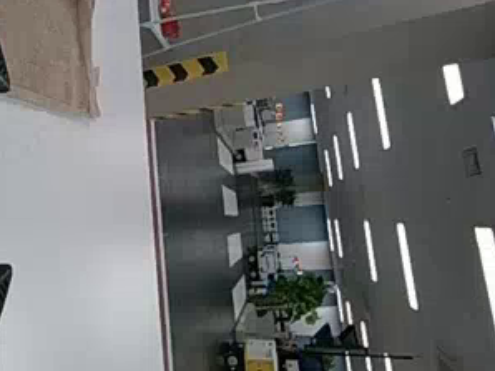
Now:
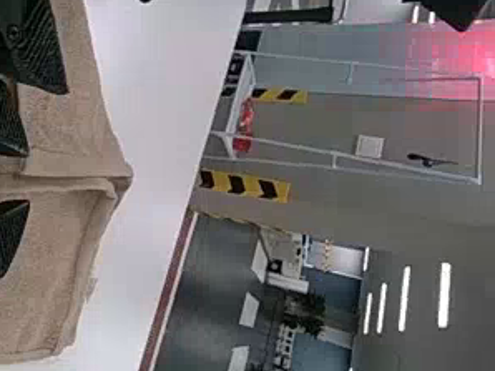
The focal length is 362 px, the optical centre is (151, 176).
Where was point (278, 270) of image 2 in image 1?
[243, 158]
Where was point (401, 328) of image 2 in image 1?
[356, 166]
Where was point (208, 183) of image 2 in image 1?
[153, 81]
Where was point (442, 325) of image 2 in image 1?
[387, 147]
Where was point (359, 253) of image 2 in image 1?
[307, 120]
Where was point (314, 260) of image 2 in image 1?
[271, 140]
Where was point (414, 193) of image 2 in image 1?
[331, 18]
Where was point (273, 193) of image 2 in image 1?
[213, 66]
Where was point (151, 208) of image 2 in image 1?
[112, 16]
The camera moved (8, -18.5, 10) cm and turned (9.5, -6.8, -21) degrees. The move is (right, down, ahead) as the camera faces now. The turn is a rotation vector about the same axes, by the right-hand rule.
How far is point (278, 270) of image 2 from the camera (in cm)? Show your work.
Same point in image 1: (243, 158)
Lens distortion: small
Corrected for the turn = (243, 158) rotated by (-9.5, 6.8, 21) degrees = (280, 262)
Shift in y = 262 - 270 = -8 px, too small to triangulate
Depth by eye ≈ 864.2 cm
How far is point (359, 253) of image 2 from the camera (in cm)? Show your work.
Same point in image 1: (307, 120)
Lens distortion: small
Corrected for the turn = (307, 120) rotated by (-9.5, 6.8, 21) degrees = (360, 249)
Shift in y = 249 - 253 = -4 px, too small to triangulate
Depth by eye ≈ 1283.3 cm
